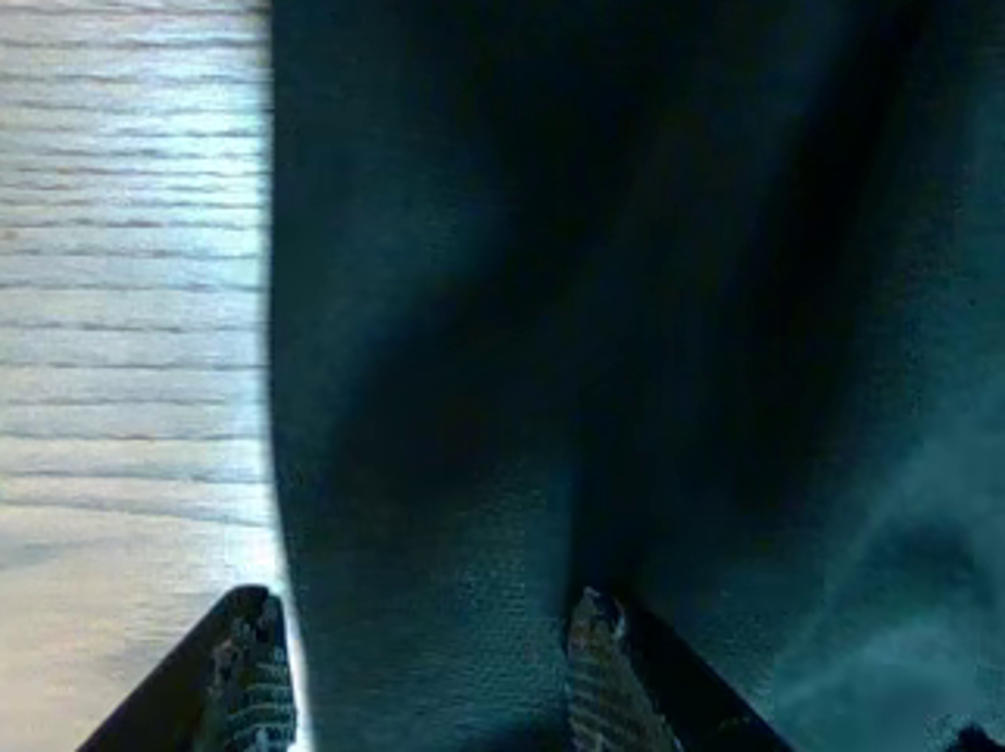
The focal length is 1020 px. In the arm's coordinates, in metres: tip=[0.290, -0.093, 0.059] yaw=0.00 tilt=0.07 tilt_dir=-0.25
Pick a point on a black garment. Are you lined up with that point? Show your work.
Black garment: at (850, 182)
Where the gripper would land: (409, 456)
Gap right in the picture ~ 0.049 m
Gap up in the picture ~ 0.032 m
Picture right, in the arm's axes = (cos(yaw), sin(yaw)) = (cos(0.00), sin(0.00)) = (1.000, 0.000)
Picture up, in the arm's axes = (-sin(yaw), cos(yaw)) = (0.000, 1.000)
Move = gap right * picture right + gap up * picture up = 0.049 * (1.000, 0.000) + 0.032 * (0.000, 1.000) = (0.049, 0.032) m
Target = tip + move = (0.290, -0.093) + (0.049, 0.032) = (0.339, -0.061) m
Length of the move = sqrt(0.049**2 + 0.032**2) = 0.059 m
Lined up (within 0.02 m)? 0.059 >= 0.02, so no
